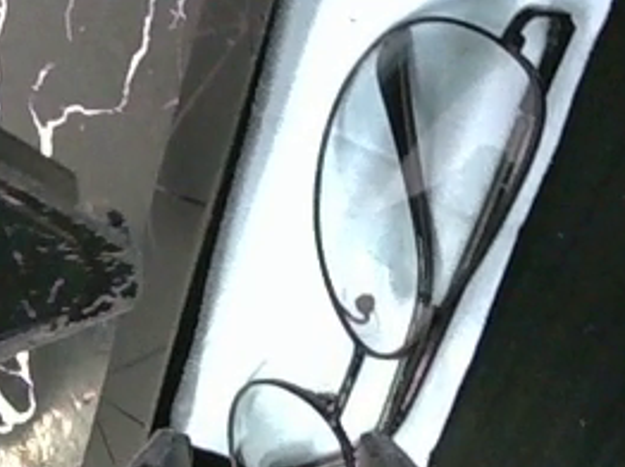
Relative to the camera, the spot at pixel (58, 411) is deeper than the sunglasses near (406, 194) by 8.5 centimeters.
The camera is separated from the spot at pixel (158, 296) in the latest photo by 23.5 centimeters.
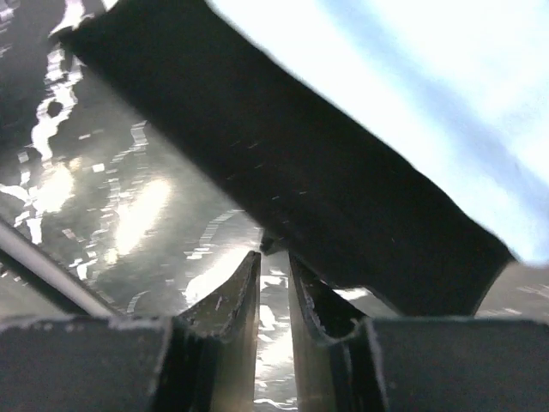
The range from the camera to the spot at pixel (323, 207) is 13.6 centimeters.
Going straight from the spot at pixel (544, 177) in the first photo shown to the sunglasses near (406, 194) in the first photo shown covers 2.9 centimeters.
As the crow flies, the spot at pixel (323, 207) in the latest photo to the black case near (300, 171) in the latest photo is 1.8 centimeters.
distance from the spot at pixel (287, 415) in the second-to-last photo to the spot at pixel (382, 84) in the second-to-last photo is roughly 8.9 centimeters
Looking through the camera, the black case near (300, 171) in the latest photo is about 13.2 centimeters away.
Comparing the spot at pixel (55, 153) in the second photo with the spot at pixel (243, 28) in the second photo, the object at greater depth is the spot at pixel (55, 153) in the second photo.
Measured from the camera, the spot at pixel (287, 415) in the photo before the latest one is 23.2 centimeters away.
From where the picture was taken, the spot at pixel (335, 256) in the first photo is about 20.8 centimeters away.
